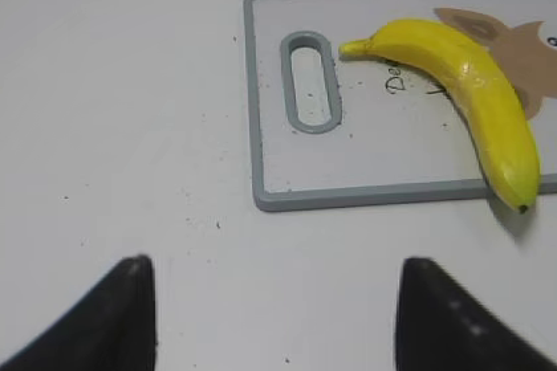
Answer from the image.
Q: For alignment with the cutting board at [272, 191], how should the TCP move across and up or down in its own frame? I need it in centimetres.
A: 0.1 centimetres to the right, then 11.4 centimetres down
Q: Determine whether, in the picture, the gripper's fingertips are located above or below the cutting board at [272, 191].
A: below
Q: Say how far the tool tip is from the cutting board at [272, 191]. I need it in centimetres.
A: approx. 30.9 centimetres
